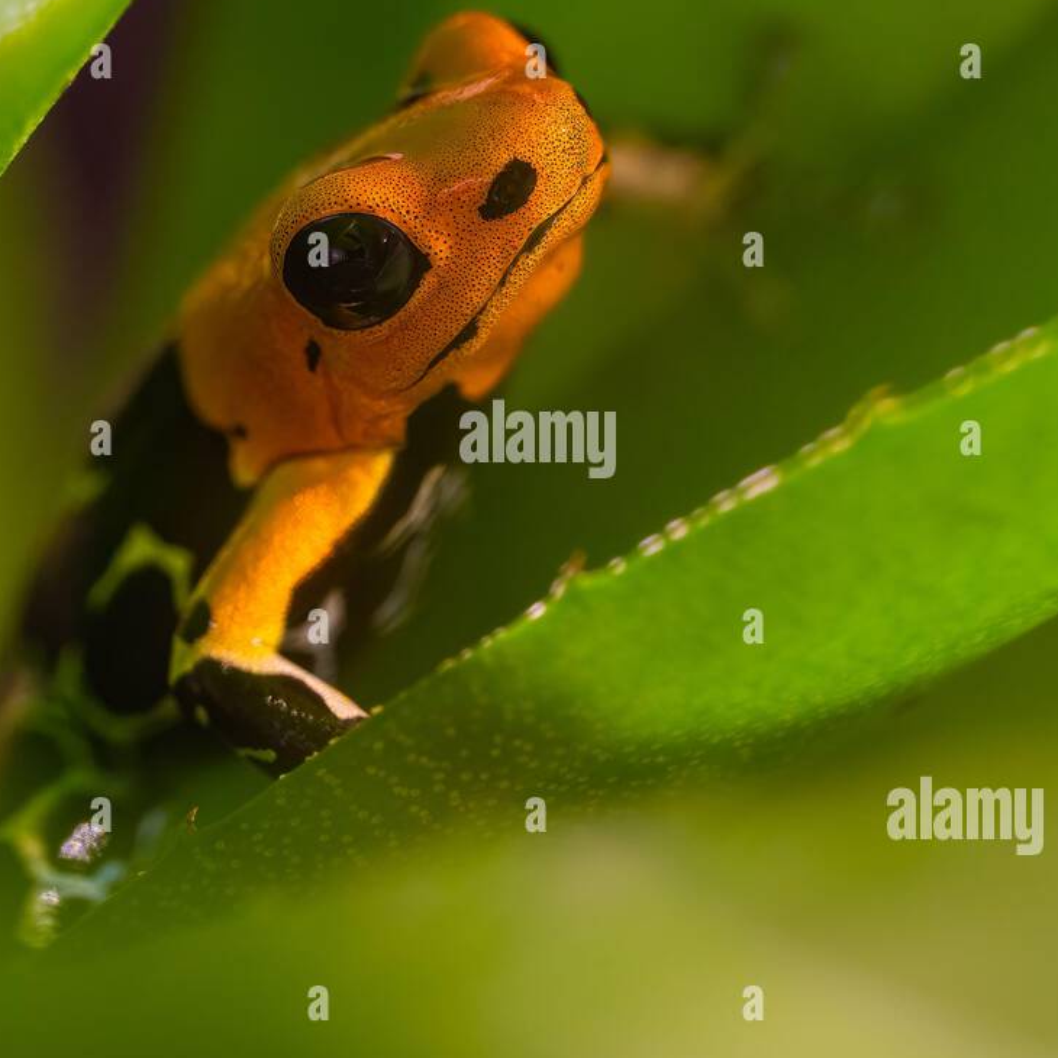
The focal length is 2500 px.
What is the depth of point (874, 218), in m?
0.045
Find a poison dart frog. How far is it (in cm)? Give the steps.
Location: (290, 442)
Edges: (26, 873), (545, 58)
Span in the image = sqrt((545 - 26)**2 + (873 - 58)**2) = 966 px
Real span ~ 1.9 cm
Depth = focal length * real span / span in the image = 2500 * 1.9 / 966 = 4.9 cm
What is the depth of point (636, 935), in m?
0.042
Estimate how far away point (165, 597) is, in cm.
5.2
